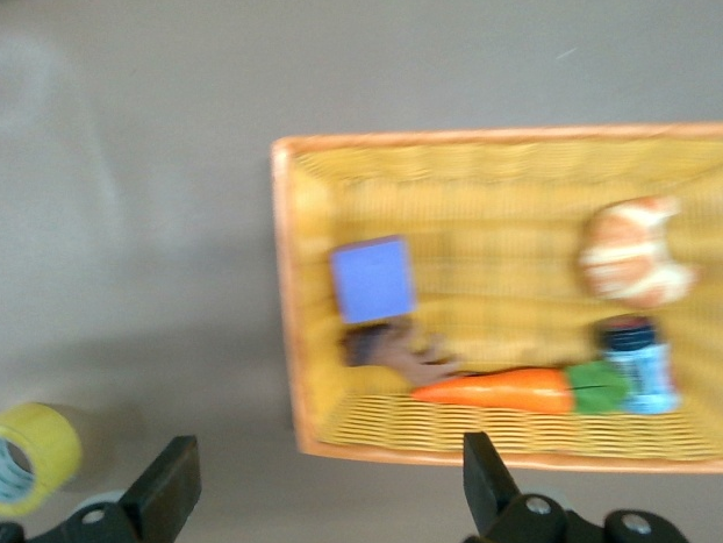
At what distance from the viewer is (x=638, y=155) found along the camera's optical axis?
0.357 metres

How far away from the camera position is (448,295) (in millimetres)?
435

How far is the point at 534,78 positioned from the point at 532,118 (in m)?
0.034

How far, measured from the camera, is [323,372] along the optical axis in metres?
0.423

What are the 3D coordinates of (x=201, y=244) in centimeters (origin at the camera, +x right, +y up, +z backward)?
(-16.4, 2.7, -46.2)

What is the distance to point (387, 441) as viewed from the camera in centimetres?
41.3

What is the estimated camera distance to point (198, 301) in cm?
47.1

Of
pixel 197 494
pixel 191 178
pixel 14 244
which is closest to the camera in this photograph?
pixel 197 494

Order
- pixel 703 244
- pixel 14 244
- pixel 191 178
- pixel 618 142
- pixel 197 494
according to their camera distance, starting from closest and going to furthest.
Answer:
pixel 197 494, pixel 618 142, pixel 703 244, pixel 191 178, pixel 14 244

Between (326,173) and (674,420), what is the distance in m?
0.393

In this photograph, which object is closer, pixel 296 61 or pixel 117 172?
pixel 296 61

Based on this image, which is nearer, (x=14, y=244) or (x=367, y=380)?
(x=367, y=380)

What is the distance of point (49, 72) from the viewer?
1.494 feet

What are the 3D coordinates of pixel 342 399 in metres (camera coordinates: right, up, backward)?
(-0.019, -0.127, -0.447)

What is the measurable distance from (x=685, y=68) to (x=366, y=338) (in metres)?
0.367

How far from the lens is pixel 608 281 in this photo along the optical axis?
1.234 ft

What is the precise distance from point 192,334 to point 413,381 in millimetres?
237

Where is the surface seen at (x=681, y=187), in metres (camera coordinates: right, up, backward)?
(0.281, 0.073, -0.390)

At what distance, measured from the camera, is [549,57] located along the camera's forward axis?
398 millimetres

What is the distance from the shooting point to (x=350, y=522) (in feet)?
1.593

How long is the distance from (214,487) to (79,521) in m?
0.452

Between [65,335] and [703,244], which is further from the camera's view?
[65,335]

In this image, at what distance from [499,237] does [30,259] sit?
1.625 ft
